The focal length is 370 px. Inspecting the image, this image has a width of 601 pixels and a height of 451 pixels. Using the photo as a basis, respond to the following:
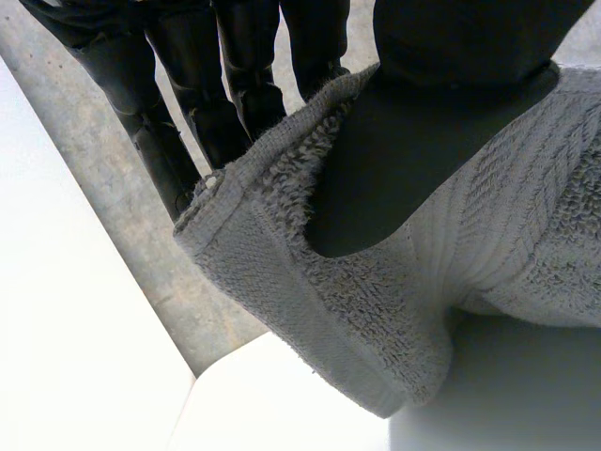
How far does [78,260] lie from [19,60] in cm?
35.1

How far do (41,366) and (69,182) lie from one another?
315mm

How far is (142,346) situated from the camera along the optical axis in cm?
52.2

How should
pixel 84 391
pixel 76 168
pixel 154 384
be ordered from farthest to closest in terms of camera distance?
pixel 76 168 > pixel 154 384 > pixel 84 391

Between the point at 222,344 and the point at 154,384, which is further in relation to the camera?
the point at 222,344

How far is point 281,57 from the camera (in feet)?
1.975

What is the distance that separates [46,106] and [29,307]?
1.219 feet

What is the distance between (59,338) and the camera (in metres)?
0.385

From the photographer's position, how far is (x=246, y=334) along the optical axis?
25.07 inches

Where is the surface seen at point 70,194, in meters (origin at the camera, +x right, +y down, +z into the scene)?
(-0.344, -0.050, 0.547)

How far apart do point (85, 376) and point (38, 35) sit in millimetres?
528

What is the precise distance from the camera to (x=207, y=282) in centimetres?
62.6

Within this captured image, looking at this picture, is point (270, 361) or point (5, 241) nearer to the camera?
point (5, 241)

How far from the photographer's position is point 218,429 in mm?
452

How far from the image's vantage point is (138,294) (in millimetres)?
588

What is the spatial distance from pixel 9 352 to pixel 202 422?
24.9 cm

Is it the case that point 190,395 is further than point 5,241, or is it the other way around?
point 190,395

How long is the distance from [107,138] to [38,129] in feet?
0.305

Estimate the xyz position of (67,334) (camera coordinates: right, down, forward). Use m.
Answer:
(-0.256, 0.115, 0.399)

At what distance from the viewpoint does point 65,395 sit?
1.164 feet

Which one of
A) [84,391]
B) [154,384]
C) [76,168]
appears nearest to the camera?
[84,391]

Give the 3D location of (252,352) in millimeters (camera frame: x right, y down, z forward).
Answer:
(-80, 202, 599)

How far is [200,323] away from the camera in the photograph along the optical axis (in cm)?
62.9
